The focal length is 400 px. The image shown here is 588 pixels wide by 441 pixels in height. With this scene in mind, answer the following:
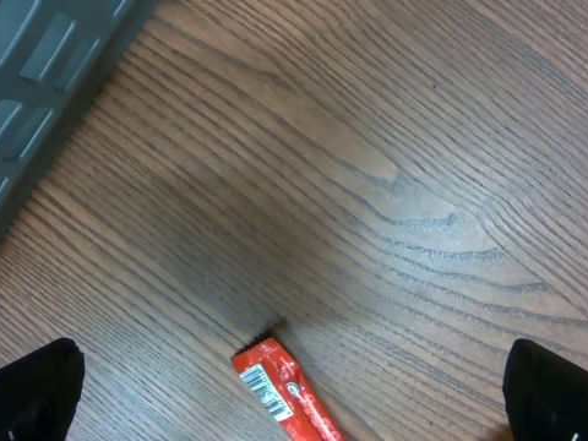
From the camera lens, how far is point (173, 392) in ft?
0.75

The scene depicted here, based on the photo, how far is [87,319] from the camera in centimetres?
22.6

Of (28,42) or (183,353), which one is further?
(183,353)

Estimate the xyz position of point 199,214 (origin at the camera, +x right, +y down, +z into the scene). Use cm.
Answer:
(-5.2, -0.3, 21.9)

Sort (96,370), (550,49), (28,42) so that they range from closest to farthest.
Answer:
(28,42) → (550,49) → (96,370)

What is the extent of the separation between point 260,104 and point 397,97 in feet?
0.24

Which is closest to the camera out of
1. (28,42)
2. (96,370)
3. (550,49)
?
(28,42)

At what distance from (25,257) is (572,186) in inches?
11.99

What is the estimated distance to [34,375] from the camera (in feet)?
0.25

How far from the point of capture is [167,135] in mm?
216

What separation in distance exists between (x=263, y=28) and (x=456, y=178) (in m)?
0.13

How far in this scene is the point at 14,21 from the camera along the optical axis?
0.397 feet

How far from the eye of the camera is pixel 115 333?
0.742 feet

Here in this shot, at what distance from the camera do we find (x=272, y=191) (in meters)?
0.22

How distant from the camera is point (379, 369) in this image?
0.730ft

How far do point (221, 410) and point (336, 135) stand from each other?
0.17 meters

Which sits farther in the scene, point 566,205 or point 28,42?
point 566,205

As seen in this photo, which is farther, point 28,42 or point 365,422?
point 365,422

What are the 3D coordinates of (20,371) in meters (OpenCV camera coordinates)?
(-0.053, 0.029, 0.075)

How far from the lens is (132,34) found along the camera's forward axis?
0.21m

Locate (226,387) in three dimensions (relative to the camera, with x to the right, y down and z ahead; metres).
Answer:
(-0.039, 0.096, 0.227)

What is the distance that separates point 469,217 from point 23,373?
0.20 meters

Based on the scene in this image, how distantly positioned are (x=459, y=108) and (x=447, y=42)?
0.04m
